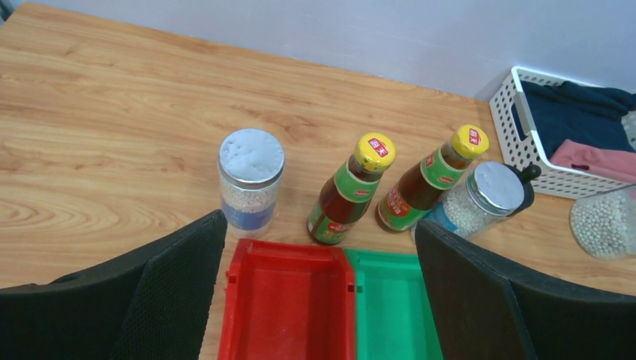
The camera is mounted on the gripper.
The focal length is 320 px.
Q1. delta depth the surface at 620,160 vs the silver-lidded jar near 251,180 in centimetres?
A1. 21.8 centimeters

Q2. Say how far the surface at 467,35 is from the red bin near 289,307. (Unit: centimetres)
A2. 48.2 centimeters

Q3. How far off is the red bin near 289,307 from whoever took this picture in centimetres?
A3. 36.7 centimeters

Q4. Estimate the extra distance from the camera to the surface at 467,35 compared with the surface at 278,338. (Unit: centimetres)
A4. 16.0 centimeters

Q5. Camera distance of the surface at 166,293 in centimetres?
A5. 9.0 centimeters

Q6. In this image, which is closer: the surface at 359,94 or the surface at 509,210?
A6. The surface at 509,210

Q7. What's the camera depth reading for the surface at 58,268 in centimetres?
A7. 33.4 centimeters

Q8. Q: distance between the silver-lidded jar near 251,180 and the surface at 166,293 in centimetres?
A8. 18.3 centimeters

